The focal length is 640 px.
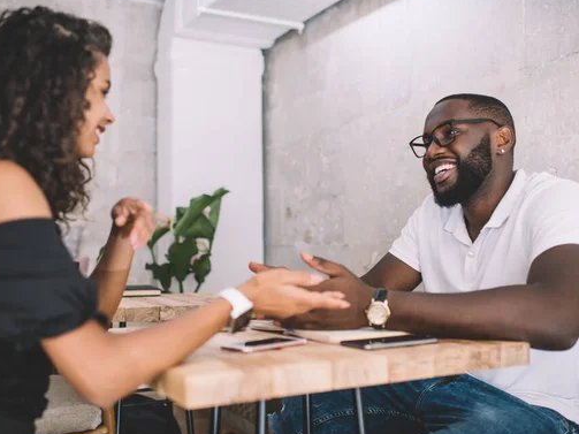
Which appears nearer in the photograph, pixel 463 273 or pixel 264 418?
pixel 264 418

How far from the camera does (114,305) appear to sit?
5.14 ft

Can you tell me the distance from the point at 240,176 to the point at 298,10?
1277 millimetres

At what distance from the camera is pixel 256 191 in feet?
15.4

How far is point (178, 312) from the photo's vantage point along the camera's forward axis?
7.28 feet

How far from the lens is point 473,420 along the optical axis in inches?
55.3

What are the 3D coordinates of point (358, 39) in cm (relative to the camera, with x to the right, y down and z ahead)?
(39, -101, 362)

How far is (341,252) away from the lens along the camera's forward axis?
371 centimetres

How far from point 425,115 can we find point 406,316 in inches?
75.6

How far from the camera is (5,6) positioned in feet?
15.1

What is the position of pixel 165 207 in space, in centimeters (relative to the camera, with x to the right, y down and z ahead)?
(-91, -7, 467)

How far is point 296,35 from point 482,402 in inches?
129

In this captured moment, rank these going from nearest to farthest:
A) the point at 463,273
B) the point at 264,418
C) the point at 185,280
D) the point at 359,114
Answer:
the point at 264,418 < the point at 463,273 < the point at 359,114 < the point at 185,280

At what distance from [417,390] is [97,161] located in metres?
3.75

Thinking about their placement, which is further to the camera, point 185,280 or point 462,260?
point 185,280

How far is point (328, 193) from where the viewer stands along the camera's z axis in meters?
3.87

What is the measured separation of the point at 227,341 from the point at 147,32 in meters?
4.16

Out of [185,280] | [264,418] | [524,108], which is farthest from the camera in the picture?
[185,280]

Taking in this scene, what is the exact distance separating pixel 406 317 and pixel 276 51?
3561 mm

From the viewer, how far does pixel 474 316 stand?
49.7 inches

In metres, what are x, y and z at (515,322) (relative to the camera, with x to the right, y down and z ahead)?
(0.45, 0.21, 1.26)

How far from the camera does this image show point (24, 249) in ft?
3.21

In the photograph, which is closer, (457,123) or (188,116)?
(457,123)
